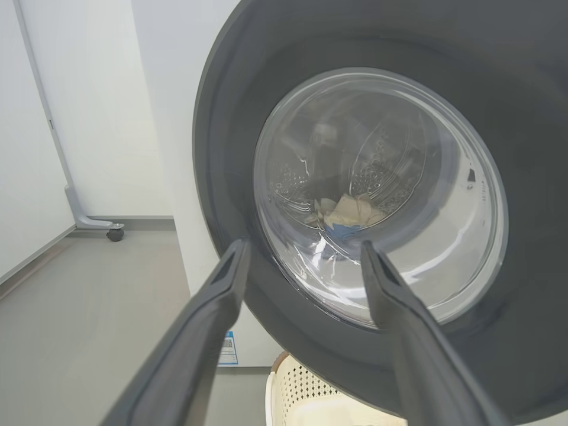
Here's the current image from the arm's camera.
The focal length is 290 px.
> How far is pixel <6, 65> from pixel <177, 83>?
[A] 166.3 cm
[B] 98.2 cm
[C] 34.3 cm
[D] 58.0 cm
B
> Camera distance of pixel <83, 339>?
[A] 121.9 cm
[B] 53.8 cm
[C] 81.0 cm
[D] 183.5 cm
C
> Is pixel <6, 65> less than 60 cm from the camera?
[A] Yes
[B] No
B
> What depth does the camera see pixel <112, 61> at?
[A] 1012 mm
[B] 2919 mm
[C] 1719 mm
A
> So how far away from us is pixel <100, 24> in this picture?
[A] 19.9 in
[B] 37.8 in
B
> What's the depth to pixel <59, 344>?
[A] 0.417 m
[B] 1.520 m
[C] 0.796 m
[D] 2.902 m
C
